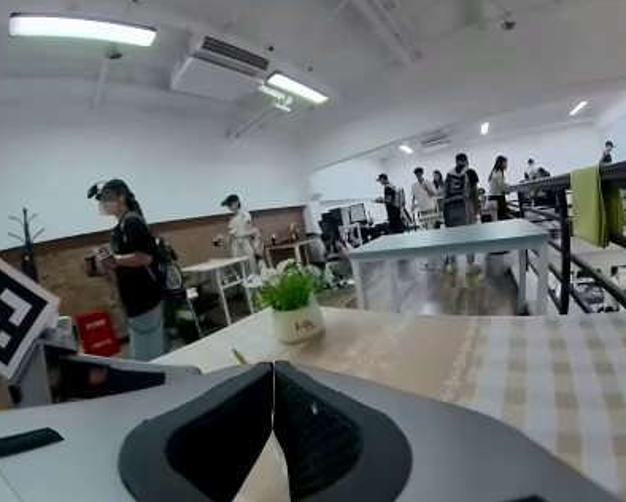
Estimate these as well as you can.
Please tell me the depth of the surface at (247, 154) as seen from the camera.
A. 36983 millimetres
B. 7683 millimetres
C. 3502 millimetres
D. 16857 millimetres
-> C.
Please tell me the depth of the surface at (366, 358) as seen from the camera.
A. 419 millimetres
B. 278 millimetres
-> A.
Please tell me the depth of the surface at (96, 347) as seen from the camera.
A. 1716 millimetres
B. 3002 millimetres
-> A.
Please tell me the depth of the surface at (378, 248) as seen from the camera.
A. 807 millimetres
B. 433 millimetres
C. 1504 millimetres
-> C.
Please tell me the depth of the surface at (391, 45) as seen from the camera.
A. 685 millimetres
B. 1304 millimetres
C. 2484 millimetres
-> C.
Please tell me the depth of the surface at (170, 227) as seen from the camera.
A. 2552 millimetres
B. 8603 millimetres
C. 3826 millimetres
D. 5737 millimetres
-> A.
